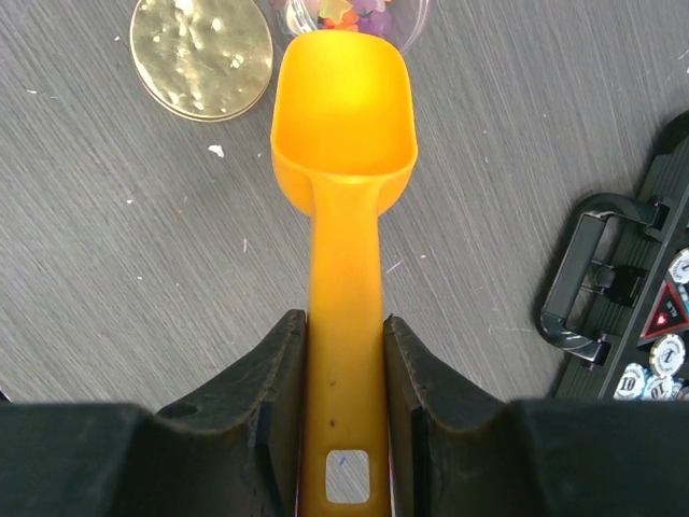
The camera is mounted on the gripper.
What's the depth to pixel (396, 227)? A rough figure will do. Roughly 35 cm
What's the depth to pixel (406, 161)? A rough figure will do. Roughly 18 cm
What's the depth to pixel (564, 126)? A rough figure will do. Roughly 38 cm
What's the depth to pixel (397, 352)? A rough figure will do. Roughly 10 cm
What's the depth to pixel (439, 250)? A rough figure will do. Roughly 37 cm
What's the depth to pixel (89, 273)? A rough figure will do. Roughly 30 cm
